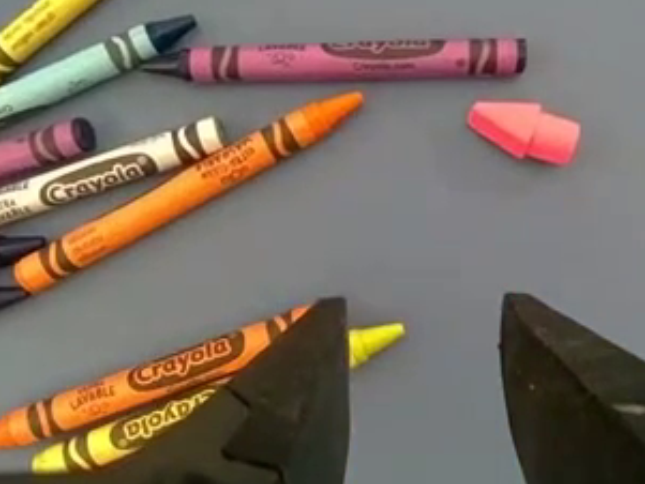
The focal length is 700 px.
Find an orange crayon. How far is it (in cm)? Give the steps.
Position in the image: (294, 133)
Edge pixels: (18, 282), (361, 96)
Apparent size = sqrt((361 - 18)**2 + (282 - 96)**2) = 390 px
Real size ~ 9.2 cm
Distance = focal length * real size / apparent size = 700 * 9.2 / 390 = 16.5 cm
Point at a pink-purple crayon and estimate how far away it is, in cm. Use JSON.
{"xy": [54, 144], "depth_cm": 16.6}
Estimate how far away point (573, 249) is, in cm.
16.2
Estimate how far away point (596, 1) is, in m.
0.17
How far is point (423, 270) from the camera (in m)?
0.16
